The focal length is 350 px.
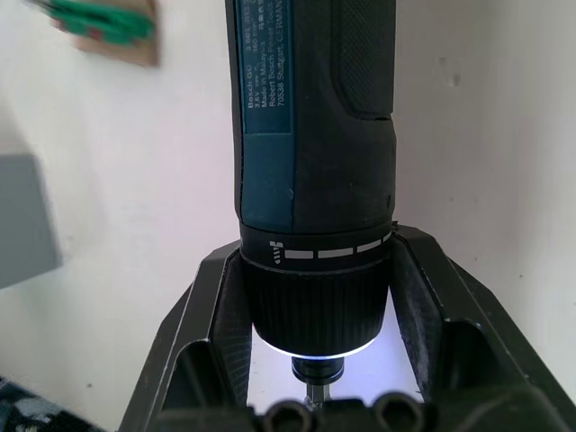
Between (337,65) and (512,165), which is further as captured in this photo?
(512,165)

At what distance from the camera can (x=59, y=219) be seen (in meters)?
0.21

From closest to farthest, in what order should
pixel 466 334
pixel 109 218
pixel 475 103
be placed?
pixel 466 334, pixel 475 103, pixel 109 218

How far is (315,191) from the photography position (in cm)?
7.2

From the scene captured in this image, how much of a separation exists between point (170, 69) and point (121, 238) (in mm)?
93

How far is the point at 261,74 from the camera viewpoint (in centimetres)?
7.0

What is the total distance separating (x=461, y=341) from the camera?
0.205 feet

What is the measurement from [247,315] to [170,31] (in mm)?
118

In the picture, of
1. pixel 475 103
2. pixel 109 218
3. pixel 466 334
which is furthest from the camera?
pixel 109 218

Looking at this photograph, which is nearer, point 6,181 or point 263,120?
point 263,120

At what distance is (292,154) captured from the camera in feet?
0.23

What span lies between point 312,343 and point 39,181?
0.681ft

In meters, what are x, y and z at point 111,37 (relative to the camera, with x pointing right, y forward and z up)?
(-0.074, 0.141, 0.074)

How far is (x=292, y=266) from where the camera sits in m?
0.08

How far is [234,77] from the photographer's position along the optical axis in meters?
0.07

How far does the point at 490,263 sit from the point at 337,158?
0.07m

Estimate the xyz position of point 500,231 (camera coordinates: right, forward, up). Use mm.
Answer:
(61, 101, -4)

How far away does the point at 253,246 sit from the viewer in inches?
3.17

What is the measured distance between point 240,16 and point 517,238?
0.09 meters

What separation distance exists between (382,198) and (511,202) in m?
0.05

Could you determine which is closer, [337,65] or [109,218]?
[337,65]

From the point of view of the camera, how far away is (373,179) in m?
0.07

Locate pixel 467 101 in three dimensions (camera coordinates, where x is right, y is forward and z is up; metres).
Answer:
(0.049, 0.096, 0.032)
